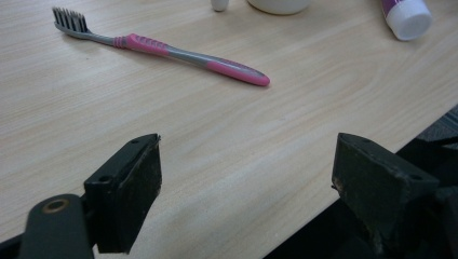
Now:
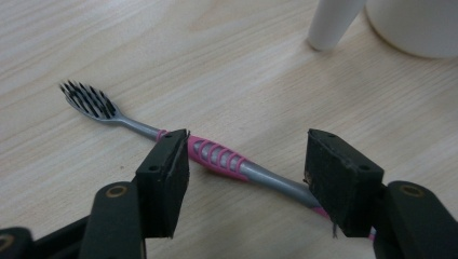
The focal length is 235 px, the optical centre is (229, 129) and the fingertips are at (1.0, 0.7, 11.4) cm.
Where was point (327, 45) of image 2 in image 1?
[222, 4]
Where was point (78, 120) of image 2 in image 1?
[60, 38]
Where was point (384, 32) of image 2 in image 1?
[256, 4]
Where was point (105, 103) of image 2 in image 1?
[81, 19]
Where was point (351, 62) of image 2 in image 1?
[237, 16]
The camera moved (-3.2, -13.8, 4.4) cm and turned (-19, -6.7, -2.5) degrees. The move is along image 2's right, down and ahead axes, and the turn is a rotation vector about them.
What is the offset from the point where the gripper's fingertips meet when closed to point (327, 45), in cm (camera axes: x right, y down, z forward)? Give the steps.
Same point in image 1: (222, 4)
Lens distortion: small
Without the rotation = (222, 4) rotated by (19, 6.7, 2.5) degrees = (261, -124)
Disparity in y = -124 - 45 = -169 px
Pixels from centre = -124 - 129 = -253 px
Depth = (focal length * move down - pixels from centre * move ahead) / disparity = (235 * (-13.8) - (-253) * 4.4) / (-169) = (-3243 - (-1113.2)) / (-169) = -2129.8 / (-169) = 12.6 cm
Right of the camera = (x - centre x) * depth / focal length = (327 - 229) * 12.6 / 235 = 5.3 cm
Down from the camera = (y - centre y) * depth / focal length = (45 - 129) * 12.6 / 235 = -4.5 cm
Offset = (right, down, depth) - fingertips = (5.3, -4.5, 12.6) - (1.0, 0.7, 11.4) = (4.3, -5.2, 1.2) cm
If I closed now, would that point be between the fingertips? no
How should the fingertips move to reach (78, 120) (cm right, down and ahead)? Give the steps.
Same point in image 1: (60, 38)
Lens distortion: small
Without the rotation = (60, 38) rotated by (19, 6.7, 2.5) degrees = (75, -65)
Disparity in y = -65 - 120 = -185 px
Pixels from centre = -65 - 129 = -194 px
Depth = (focal length * move down - pixels from centre * move ahead) / disparity = (235 * (-13.8) - (-194) * 4.4) / (-185) = (-3243 - (-853.6)) / (-185) = -2389.4 / (-185) = 12.9 cm
Right of the camera = (x - centre x) * depth / focal length = (78 - 229) * 12.9 / 235 = -8.3 cm
Down from the camera = (y - centre y) * depth / focal length = (120 - 129) * 12.9 / 235 = -0.5 cm
Offset = (right, down, depth) - fingertips = (-8.3, -0.5, 12.9) - (1.0, 0.7, 11.4) = (-9.3, -1.2, 1.5) cm
If I closed now, would that point be between the fingertips? no
